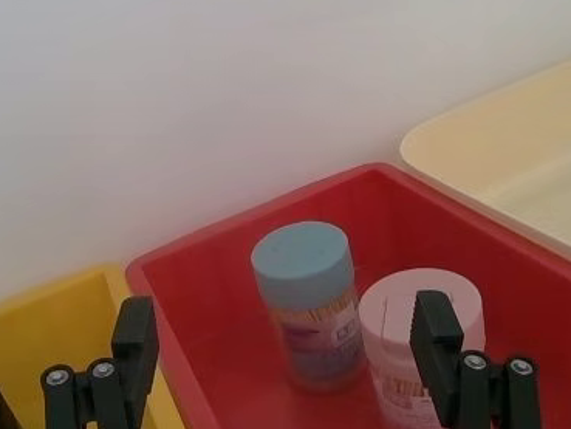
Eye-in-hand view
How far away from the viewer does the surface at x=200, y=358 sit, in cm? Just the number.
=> 36.2
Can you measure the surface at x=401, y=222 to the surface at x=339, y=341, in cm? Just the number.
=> 10.4
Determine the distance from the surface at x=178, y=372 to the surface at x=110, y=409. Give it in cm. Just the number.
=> 12.6
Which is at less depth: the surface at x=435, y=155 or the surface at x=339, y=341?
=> surface at x=339, y=341
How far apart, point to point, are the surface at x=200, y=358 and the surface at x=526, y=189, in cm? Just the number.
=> 26.8
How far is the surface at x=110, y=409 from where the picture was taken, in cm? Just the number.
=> 13.8
